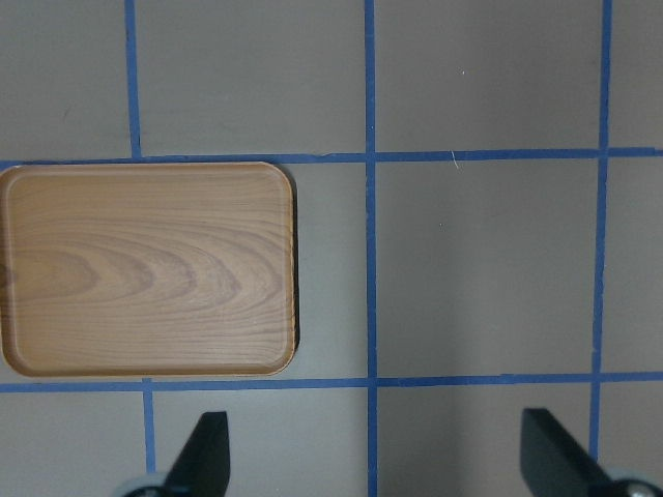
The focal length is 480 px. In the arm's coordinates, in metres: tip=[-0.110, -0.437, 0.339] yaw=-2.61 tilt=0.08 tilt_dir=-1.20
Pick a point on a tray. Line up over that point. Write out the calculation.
Tray: at (146, 269)
Spot straight below the gripper: (345, 292)
Offset right in the picture ≈ -0.209 m
Offset up in the picture ≈ 0.030 m
Picture right, in the arm's axes = (cos(yaw), sin(yaw)) = (cos(-2.61), sin(-2.61)) = (-0.862, -0.507)
Picture up, in the arm's axes = (-sin(yaw), cos(yaw)) = (0.507, -0.862)
Move = offset right × picture right + offset up × picture up = -0.209 × (-0.862, -0.507) + 0.030 × (0.507, -0.862) = (0.195, 0.080) m
New position = tip + move = (-0.110, -0.437) + (0.195, 0.080) = (0.085, -0.357) m
Distance to move = √(0.195² + 0.080²) = 0.211 m
Lined up before moving (within 0.02 m)? 0.211 ≥ 0.02, so no
